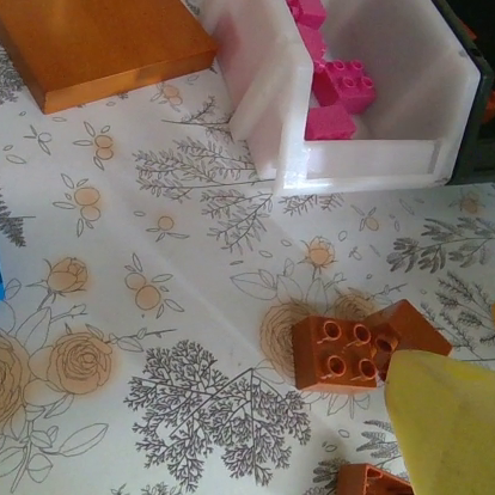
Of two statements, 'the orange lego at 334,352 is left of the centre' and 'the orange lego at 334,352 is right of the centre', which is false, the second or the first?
the first
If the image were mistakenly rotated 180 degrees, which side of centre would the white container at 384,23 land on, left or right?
left
